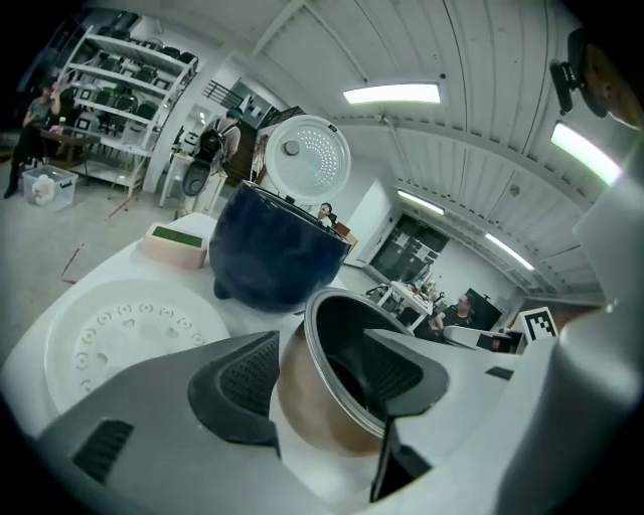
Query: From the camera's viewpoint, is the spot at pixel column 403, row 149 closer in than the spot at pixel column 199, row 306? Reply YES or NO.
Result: NO
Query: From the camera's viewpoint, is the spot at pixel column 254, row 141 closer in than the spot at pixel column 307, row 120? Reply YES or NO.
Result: NO
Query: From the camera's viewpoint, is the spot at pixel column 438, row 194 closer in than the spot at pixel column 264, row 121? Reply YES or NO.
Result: YES
